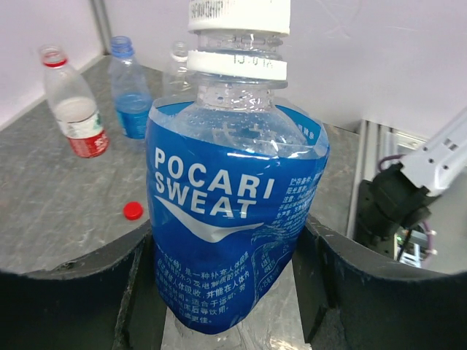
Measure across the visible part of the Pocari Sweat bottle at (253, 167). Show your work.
Physical span: about 5.4 cm
Opposite edges: (147, 167), (325, 167)
Apparent span = 325 - 147 = 178 px
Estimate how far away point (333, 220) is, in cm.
52.6
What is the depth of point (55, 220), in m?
0.467
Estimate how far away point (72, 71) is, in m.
0.401
